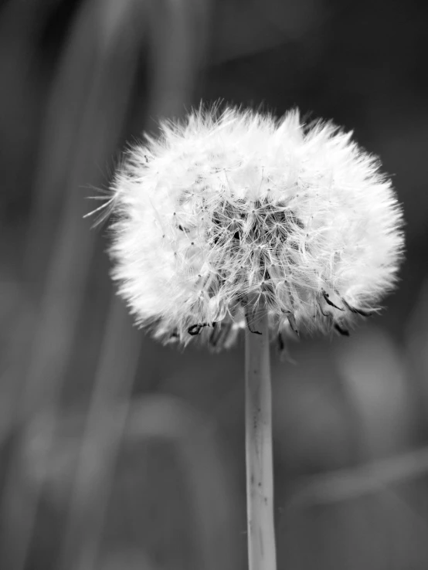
The dandelion seed located at (252, 227) is how far from the camera? 13.7 cm
What's the depth of the spot at (150, 284) in this frame? 14.1 cm
Report the depth value at the spot at (194, 215). 13.7 cm
Are the camera and the spot at (185, 194) less than 25 cm apart? Answer yes or no. yes
Tell me the distance between the camera and the spot at (218, 291). 13.5 cm
Estimate the real-world distance between the spot at (150, 284) and the spot at (218, 291). 1.2 cm
